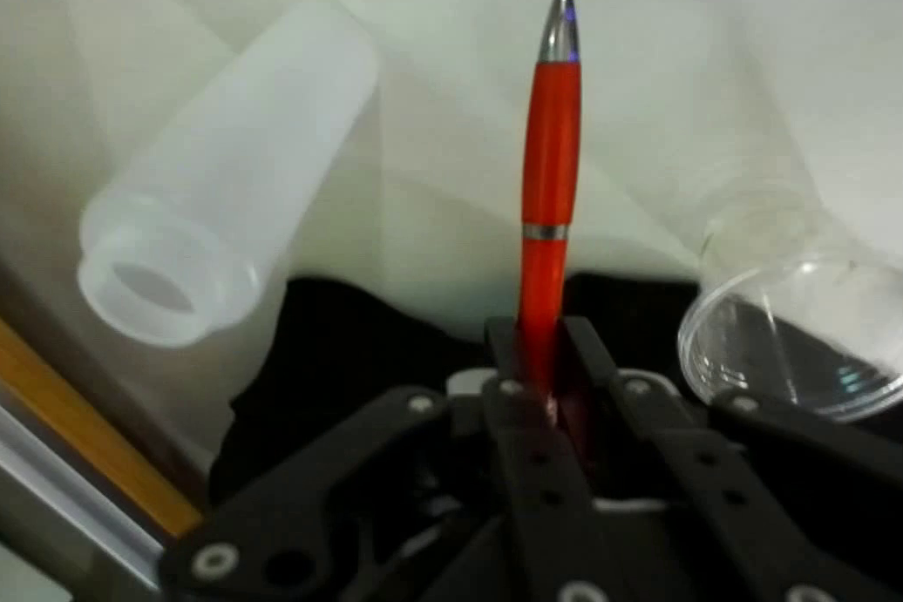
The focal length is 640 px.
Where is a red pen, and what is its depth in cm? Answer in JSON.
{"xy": [551, 158], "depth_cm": 14.4}
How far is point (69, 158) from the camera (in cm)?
37.4
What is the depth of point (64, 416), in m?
0.376
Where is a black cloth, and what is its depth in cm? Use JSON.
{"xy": [354, 350], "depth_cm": 37.5}
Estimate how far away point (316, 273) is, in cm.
39.3
